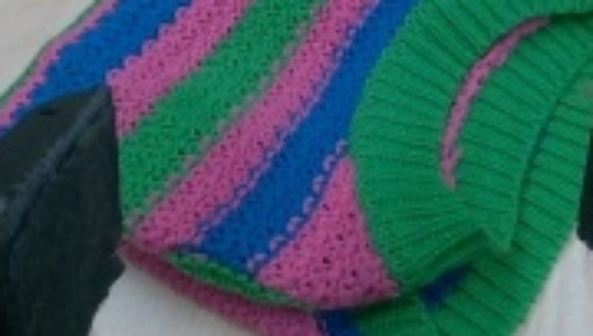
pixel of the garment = <334, 24>
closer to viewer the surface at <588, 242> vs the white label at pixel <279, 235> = White label not visible
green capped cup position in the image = Can't see any green capped cup
